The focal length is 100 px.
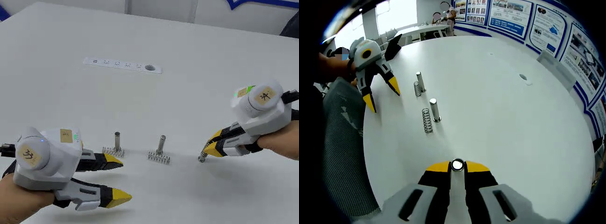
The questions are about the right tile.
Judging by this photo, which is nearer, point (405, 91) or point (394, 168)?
point (394, 168)

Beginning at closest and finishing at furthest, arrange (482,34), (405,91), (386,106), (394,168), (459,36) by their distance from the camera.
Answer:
1. (394,168)
2. (386,106)
3. (405,91)
4. (459,36)
5. (482,34)

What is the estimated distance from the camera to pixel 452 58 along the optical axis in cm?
36.8

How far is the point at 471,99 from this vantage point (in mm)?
240

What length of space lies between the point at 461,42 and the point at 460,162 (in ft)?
2.217

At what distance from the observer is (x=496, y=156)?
16.6 centimetres

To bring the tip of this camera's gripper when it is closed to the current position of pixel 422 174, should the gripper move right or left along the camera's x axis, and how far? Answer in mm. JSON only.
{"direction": "left", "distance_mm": 66}

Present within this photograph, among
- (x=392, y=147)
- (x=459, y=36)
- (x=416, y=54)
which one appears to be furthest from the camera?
(x=459, y=36)

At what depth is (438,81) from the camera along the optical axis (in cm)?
27.3

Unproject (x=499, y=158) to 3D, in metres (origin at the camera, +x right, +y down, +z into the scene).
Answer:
(0.079, 0.082, 0.164)

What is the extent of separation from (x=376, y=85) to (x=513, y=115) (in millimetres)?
467

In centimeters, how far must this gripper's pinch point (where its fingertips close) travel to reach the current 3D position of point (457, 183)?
5.5

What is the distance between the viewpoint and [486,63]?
0.358 m

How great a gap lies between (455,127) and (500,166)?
0.389 ft

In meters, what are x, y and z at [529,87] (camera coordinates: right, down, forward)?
(0.272, -0.107, 0.297)

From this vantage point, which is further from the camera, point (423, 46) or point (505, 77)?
point (423, 46)

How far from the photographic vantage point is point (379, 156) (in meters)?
0.146

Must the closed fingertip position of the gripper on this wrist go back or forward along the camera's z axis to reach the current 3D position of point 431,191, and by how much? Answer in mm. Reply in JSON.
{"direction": "back", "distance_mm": 75}

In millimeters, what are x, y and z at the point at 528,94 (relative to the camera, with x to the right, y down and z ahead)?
(245, -74, 274)

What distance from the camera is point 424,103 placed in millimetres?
226

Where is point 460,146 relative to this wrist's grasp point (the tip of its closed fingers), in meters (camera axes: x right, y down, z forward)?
(0.001, -0.004, 0.050)

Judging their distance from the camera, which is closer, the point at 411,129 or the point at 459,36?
the point at 411,129

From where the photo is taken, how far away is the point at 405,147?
0.166 m

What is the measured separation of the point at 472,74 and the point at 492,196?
316 millimetres

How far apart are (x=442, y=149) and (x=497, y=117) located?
0.139 meters

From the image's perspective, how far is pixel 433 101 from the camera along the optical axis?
15.5 centimetres

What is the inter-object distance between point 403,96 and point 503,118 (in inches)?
10.39
